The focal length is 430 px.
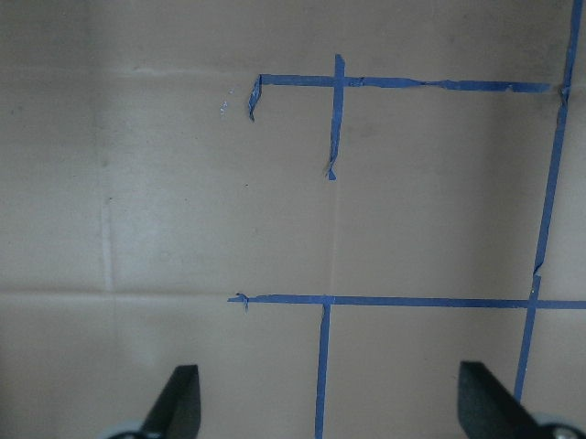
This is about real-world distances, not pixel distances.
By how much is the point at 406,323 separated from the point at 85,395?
1.299ft

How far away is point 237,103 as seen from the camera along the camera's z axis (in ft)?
1.457

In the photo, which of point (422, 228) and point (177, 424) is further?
point (422, 228)

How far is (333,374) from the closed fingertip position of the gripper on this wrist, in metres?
0.379

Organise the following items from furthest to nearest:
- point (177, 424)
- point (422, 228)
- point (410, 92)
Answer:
point (422, 228)
point (410, 92)
point (177, 424)

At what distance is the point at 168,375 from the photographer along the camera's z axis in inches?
20.13

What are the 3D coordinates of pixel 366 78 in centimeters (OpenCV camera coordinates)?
(7.4, -14.7, 44.1)

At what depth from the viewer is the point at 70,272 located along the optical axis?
0.481 metres

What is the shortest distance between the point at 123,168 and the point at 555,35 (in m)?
0.472

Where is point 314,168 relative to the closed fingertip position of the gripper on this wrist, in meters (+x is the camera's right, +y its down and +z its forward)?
(0.009, -0.113, 0.300)

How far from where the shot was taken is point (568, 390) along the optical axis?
0.525m

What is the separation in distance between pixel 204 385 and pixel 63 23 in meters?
0.426

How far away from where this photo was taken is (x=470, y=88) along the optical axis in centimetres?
44.5

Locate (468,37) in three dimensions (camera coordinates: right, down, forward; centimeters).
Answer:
(17.7, -18.6, 43.4)

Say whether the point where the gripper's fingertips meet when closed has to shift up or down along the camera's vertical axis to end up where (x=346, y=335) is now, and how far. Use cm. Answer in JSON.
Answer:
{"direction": "down", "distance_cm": 7.9}

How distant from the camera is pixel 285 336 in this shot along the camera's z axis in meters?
0.503

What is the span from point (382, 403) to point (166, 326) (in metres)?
0.279

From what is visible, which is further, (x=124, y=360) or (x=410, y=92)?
(x=124, y=360)

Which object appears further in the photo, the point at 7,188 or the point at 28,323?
the point at 28,323

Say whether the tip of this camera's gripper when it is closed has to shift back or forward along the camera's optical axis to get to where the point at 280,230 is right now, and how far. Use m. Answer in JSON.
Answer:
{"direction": "forward", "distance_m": 0.315}

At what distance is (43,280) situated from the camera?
1.582 feet

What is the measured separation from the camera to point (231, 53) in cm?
43.3

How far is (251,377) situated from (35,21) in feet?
1.477

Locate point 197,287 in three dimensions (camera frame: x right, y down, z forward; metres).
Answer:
(-0.112, 0.078, 0.487)

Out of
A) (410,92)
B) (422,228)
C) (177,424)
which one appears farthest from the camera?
(422,228)

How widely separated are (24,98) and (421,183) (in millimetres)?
428

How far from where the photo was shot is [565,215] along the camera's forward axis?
476 mm
